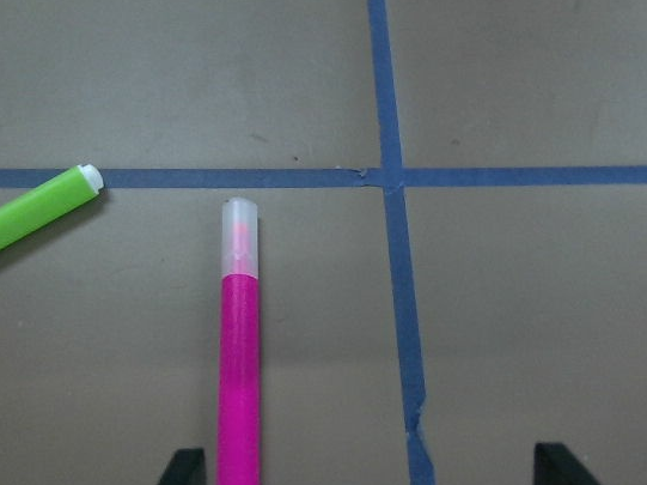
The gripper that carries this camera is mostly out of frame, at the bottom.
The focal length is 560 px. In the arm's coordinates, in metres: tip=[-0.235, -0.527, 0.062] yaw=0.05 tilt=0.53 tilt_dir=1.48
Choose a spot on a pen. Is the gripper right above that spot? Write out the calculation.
Pen: at (239, 341)
Spot straight below the gripper: (345, 476)
Offset right in the image ≈ -0.042 m
Offset up in the image ≈ 0.051 m
Image right, in the arm's axes = (cos(yaw), sin(yaw)) = (cos(0.05), sin(0.05)) = (0.999, 0.050)
Image up, in the arm's axes = (-sin(yaw), cos(yaw)) = (-0.050, 0.999)
Move = offset right * image right + offset up * image up = -0.042 * (0.999, 0.050) + 0.051 * (-0.050, 0.999) = (-0.045, 0.049) m
New position = tip + move = (-0.235, -0.527) + (-0.045, 0.049) = (-0.280, -0.478) m
Length of the move = sqrt((-0.045)^2 + 0.049^2) = 0.067 m
Lined up (within 0.02 m)? 0.067 >= 0.02, so no
